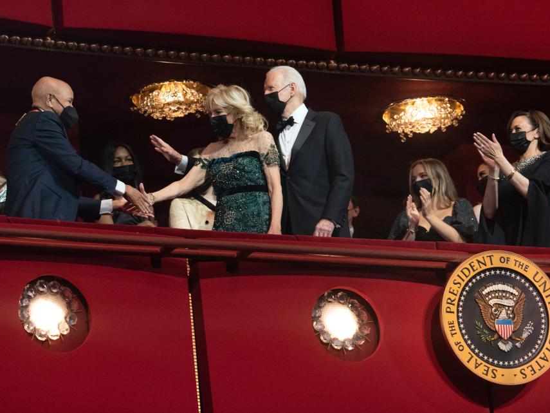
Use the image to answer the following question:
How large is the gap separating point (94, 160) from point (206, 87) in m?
2.05

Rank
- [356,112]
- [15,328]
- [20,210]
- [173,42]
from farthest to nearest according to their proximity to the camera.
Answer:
[356,112] > [173,42] > [20,210] > [15,328]

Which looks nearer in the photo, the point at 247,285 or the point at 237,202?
the point at 247,285

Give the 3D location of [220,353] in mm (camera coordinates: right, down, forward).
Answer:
(-148, 402, 5214)

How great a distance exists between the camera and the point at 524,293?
18.9ft

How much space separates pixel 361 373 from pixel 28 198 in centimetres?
248

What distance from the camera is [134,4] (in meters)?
10.8

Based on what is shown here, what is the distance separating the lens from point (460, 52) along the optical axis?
37.9 feet

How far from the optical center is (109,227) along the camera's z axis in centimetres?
540

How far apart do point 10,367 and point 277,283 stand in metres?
0.95

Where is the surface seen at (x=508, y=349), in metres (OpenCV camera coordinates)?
(0.69, 0.42, 5.66)

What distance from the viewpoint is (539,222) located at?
7840 millimetres

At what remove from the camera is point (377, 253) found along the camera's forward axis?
557cm

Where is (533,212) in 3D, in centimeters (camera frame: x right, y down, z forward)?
(107, 3, 786)

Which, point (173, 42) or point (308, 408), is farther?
point (173, 42)

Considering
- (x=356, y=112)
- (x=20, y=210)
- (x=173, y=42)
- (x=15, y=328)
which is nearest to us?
(x=15, y=328)

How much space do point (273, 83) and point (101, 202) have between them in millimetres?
922

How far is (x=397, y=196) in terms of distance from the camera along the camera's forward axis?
1672 centimetres

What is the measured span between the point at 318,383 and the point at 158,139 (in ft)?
9.24

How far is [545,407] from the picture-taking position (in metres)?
5.63

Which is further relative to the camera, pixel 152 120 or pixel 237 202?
pixel 152 120

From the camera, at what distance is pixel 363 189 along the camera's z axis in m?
16.3

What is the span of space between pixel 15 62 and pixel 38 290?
6.76 meters
